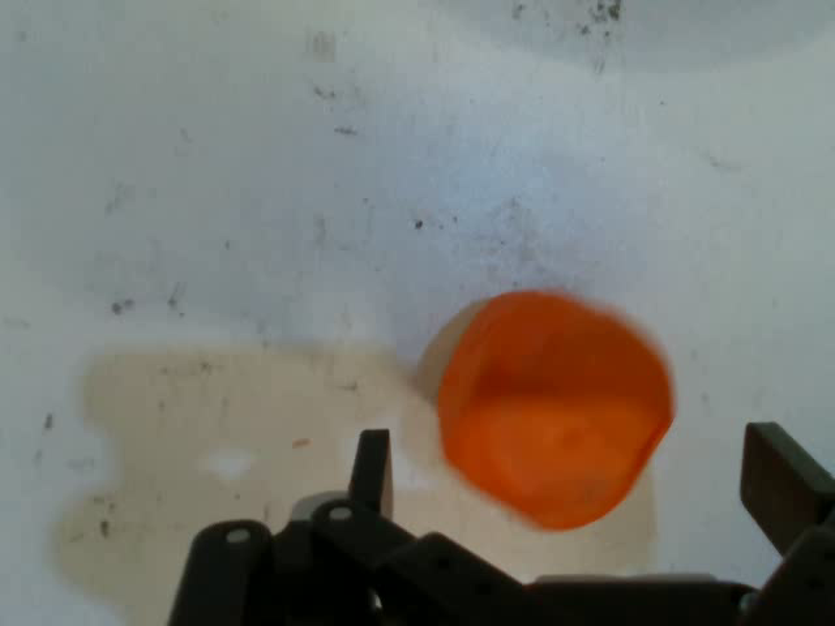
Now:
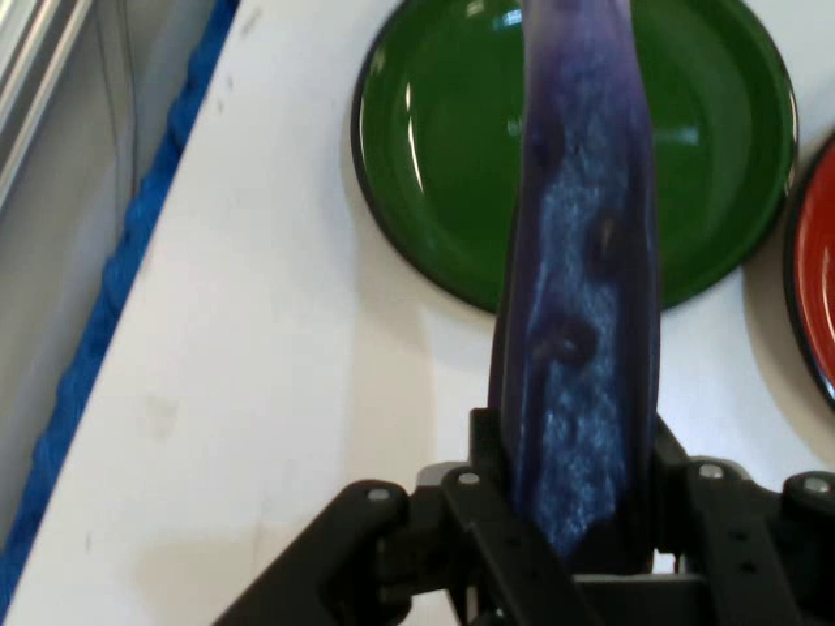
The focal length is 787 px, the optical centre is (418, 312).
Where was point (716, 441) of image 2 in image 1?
out of view
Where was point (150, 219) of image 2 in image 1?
out of view
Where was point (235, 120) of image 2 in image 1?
out of view
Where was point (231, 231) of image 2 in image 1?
out of view
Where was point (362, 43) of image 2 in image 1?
out of view
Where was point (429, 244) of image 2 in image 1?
out of view
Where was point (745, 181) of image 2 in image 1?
out of view
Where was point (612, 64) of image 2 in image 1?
out of view
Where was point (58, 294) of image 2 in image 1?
out of view
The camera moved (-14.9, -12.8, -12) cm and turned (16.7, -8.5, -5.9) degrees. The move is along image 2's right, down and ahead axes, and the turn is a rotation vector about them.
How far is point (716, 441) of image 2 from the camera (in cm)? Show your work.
Match in image 1: out of view, so can't triangulate
Estimated depth ≈ 39.0 cm
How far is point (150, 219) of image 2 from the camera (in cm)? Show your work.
Match in image 1: out of view, so can't triangulate
Estimated depth ≈ 64.4 cm
